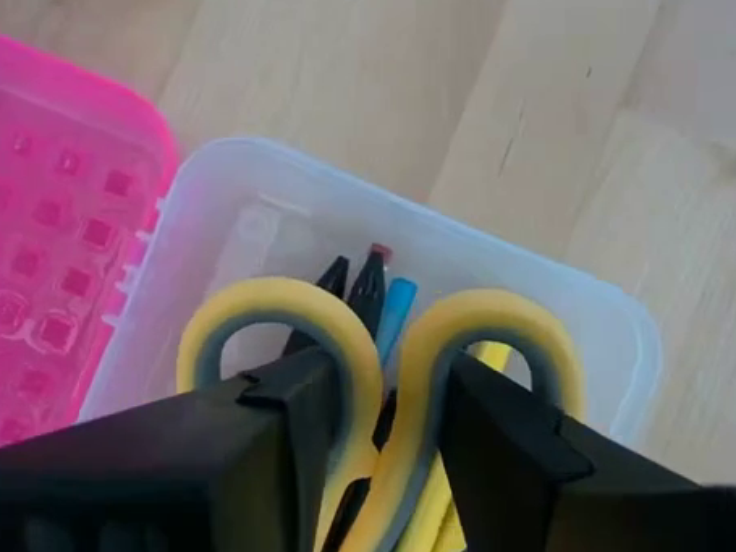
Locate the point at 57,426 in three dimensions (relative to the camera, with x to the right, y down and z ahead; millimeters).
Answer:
(-99, 48, 156)

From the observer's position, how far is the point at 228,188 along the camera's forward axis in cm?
16.7

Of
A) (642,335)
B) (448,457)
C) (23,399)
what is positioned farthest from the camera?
(642,335)

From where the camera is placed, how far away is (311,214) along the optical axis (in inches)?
6.69

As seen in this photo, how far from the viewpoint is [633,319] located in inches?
7.05

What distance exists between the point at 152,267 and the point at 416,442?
107 millimetres

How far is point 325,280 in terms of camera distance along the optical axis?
0.162 meters

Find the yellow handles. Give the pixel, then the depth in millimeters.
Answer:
(401, 420), 100 millimeters

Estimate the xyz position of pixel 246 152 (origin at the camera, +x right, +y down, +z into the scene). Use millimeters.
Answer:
(-40, -40, 168)

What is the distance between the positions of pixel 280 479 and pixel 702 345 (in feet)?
0.530

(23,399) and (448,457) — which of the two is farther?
(23,399)

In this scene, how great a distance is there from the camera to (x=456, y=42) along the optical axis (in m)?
0.178

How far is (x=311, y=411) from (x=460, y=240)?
0.334 ft

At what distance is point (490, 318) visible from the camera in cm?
9.9

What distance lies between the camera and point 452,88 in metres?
0.177

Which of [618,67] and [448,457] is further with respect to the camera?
[618,67]

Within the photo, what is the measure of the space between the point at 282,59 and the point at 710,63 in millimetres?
144

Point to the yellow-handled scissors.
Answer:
[282, 329]

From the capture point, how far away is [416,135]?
0.175m
